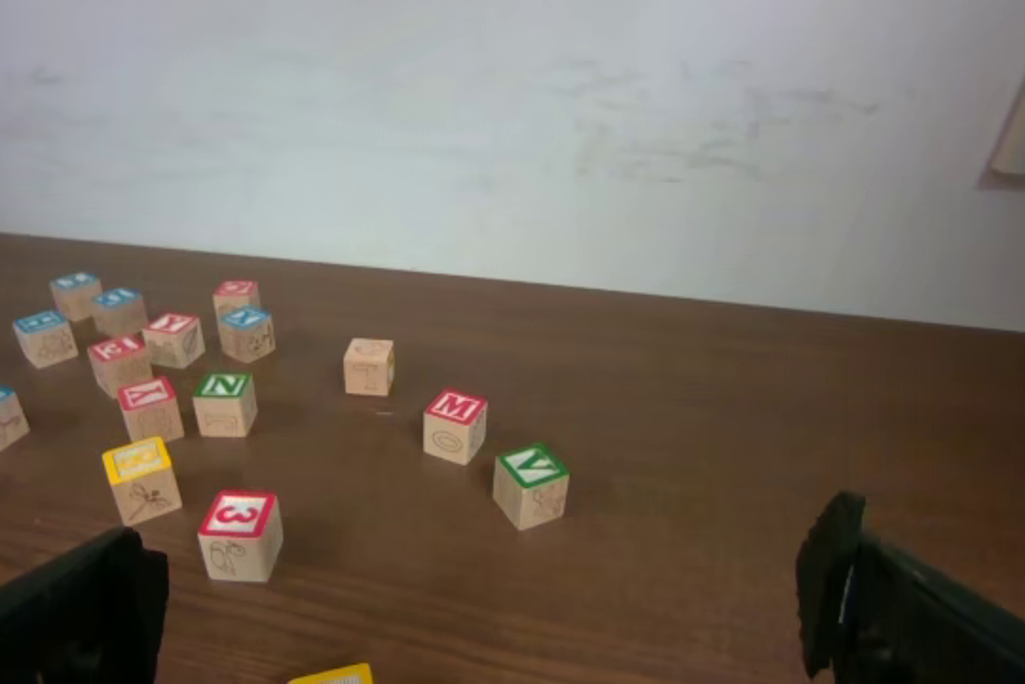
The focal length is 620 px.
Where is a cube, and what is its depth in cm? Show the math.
Pixel: (242, 523)
Opposite edges: (240, 491), (240, 580)
Size in the image = 580 - 491 = 89 px
Physical size ≈ 4.2 cm
Distance = focal length × physical size / size in the image = 620 × 4.2 / 89 = 29.3 cm
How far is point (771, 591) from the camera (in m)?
0.30
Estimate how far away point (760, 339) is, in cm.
53.5
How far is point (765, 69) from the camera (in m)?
0.50
